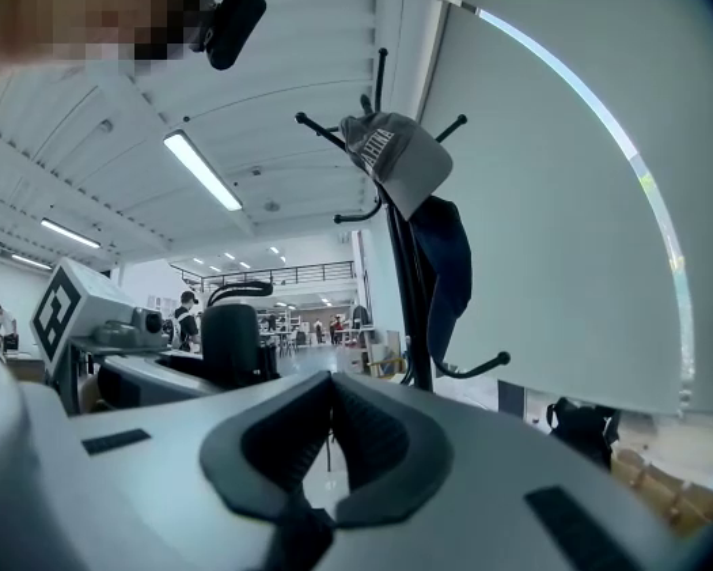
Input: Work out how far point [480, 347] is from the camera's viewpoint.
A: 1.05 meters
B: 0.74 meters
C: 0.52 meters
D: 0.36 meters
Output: A
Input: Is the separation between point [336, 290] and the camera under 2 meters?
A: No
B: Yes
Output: A
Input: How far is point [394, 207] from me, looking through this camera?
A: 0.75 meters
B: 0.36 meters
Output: B
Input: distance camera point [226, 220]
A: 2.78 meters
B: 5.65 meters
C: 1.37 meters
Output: A
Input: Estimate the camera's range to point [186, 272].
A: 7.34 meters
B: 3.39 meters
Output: B
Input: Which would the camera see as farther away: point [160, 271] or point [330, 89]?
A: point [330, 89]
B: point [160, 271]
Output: B
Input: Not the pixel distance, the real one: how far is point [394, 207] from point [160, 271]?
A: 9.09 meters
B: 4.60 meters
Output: B
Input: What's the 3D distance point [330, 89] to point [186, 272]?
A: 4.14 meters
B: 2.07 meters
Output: A
